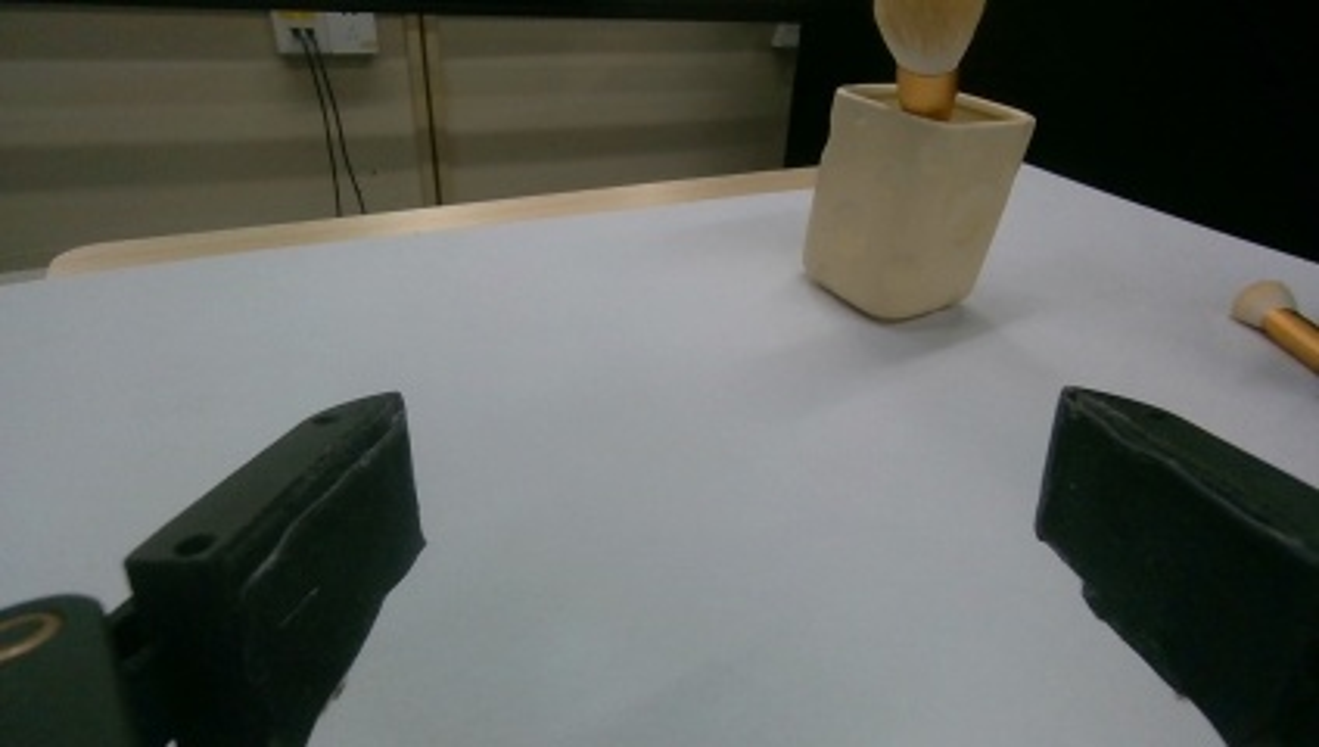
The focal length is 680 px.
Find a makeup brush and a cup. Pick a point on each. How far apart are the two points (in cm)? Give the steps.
Makeup brush: pixel (1280, 315), depth ~ 39.0 cm
Cup: pixel (909, 213), depth ~ 33.2 cm
Offset in the image plane ~ 24.2 cm
Depth offset = 39.0 - 33.2 = 5.8 cm
Straight-line distance = sqrt(offset in the image plane**2 + depth offset**2) = sqrt(24.2**2 + 5.8**2) = 24.9 cm
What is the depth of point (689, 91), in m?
1.692
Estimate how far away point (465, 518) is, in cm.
23.2
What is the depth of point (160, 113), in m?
1.168
